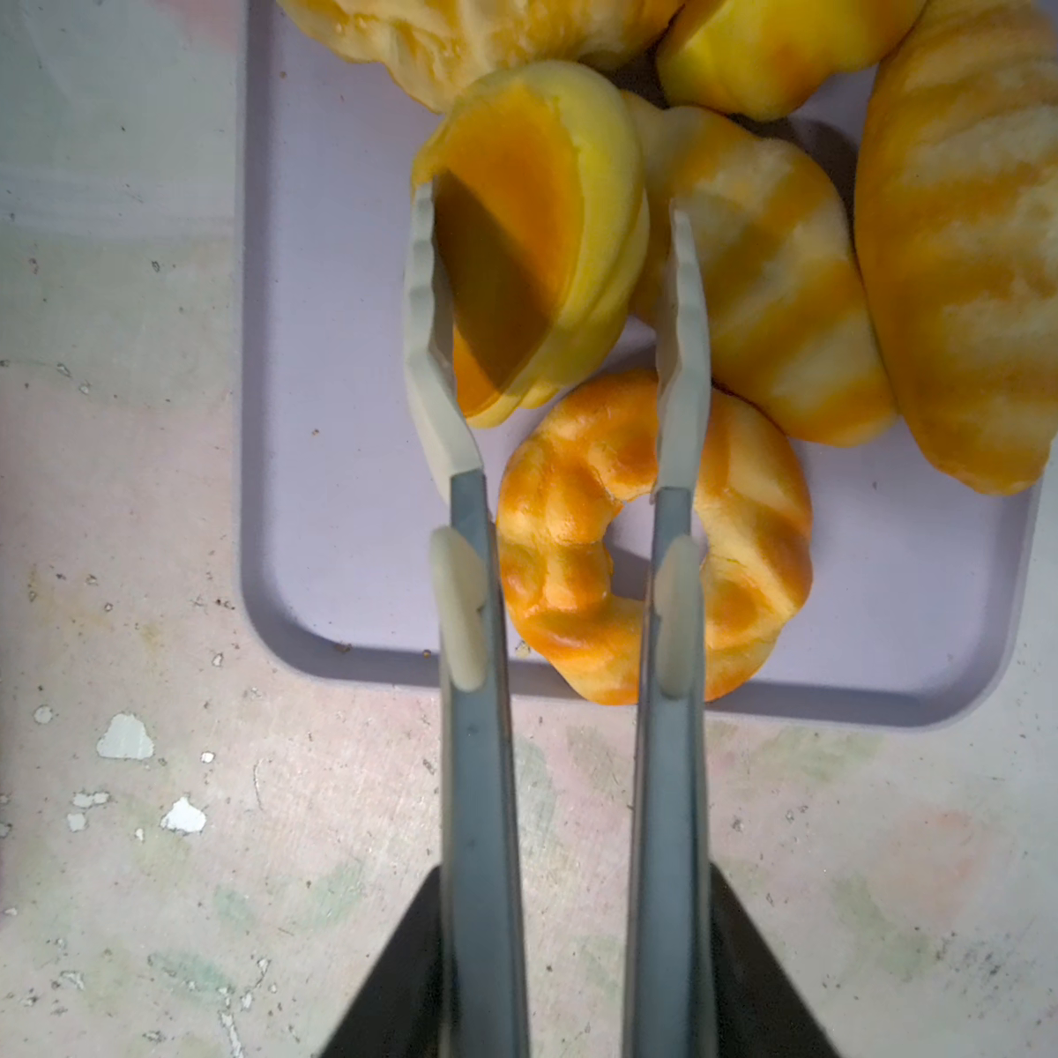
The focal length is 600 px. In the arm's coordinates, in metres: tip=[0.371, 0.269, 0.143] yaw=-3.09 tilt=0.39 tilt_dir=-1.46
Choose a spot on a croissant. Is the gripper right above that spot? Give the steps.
Croissant: pixel (768, 274)
Spot straight below the gripper: (559, 896)
Offset right in the picture ≈ 0.058 m
Offset up in the picture ≈ 0.118 m
Picture right, in the arm's axes = (cos(yaw), sin(yaw)) = (cos(-3.09), sin(-3.09)) = (-0.999, -0.052)
Picture up, in the arm's axes = (-sin(yaw), cos(yaw)) = (0.052, -0.999)
Move = offset right × picture right + offset up × picture up = 0.058 × (-0.999, -0.052) + 0.118 × (0.052, -0.999) = (-0.052, -0.121) m
Goal = tip + move = (0.371, 0.269) + (-0.052, -0.121) = (0.319, 0.148) m
Length of the move = √((-0.052)² + (-0.121)²) = 0.132 m
Lined up (within 0.02 m)? 0.132 ≥ 0.02, so no
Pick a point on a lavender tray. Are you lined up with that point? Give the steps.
Lavender tray: pixel (346, 549)
Spot straight below the gripper: (559, 896)
Offset right in the picture ≈ -0.079 m
Offset up in the picture ≈ 0.042 m
Picture right, in the arm's axes = (cos(yaw), sin(yaw)) = (cos(-3.09), sin(-3.09)) = (-0.999, -0.052)
Picture up, in the arm's axes = (-sin(yaw), cos(yaw)) = (0.052, -0.999)
Move = offset right × picture right + offset up × picture up = -0.079 × (-0.999, -0.052) + 0.042 × (0.052, -0.999) = (0.081, -0.038) m
Goal = tip + move = (0.371, 0.269) + (0.081, -0.038) = (0.452, 0.231) m
Length of the move = √(0.081² + (-0.038)²) = 0.089 m
Lined up (within 0.02 m)? 0.089 ≥ 0.02, so no
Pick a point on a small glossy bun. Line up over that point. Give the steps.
Small glossy bun: pixel (556, 285)
Spot straight below the gripper: (559, 896)
Offset right in the picture ≈ -0.002 m
Offset up in the picture ≈ 0.101 m
Picture right, in the arm's axes = (cos(yaw), sin(yaw)) = (cos(-3.09), sin(-3.09)) = (-0.999, -0.052)
Picture up, in the arm's axes = (-sin(yaw), cos(yaw)) = (0.052, -0.999)
Move = offset right × picture right + offset up × picture up = -0.002 × (-0.999, -0.052) + 0.101 × (0.052, -0.999) = (0.007, -0.101) m
Goal = tip + move = (0.371, 0.269) + (0.007, -0.101) = (0.378, 0.168) m
Length of the move = √(0.007² + (-0.101)²) = 0.101 m
Already lined up (within 0.02 m)? 0.101 ≥ 0.02, so no
